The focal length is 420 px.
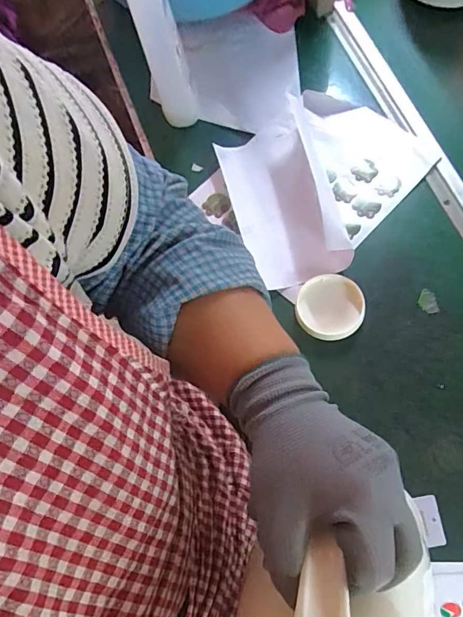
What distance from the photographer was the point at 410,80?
73.3 centimetres

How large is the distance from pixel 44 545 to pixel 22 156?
17.8 centimetres

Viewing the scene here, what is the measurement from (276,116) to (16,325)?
521mm

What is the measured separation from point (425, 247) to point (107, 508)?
0.465 m

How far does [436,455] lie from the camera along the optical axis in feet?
1.335

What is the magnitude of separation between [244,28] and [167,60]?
0.534ft

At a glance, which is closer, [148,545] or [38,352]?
[38,352]

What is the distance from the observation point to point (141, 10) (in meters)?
0.539

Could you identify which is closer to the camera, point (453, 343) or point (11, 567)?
point (11, 567)

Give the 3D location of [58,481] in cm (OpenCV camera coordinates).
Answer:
(-7.6, 8.0, 19.3)

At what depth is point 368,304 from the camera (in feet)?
1.627

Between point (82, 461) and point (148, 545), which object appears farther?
point (148, 545)

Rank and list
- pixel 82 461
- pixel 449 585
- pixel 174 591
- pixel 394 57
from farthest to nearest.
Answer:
pixel 394 57 > pixel 449 585 > pixel 174 591 > pixel 82 461

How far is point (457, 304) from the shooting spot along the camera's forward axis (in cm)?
47.0

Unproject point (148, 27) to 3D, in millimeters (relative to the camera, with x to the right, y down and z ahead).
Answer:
(-83, -307, 551)

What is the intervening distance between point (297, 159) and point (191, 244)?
0.301 m

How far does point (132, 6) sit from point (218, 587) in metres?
0.602

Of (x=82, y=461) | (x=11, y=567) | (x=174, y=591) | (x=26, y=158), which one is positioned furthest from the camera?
(x=174, y=591)

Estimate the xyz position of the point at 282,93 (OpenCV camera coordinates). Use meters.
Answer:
(0.077, -0.281, 0.613)

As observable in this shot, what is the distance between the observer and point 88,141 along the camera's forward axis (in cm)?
26.8

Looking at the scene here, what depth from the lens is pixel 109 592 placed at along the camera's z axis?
0.687ft

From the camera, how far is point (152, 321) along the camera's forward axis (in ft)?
0.938

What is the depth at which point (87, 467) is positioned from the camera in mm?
201
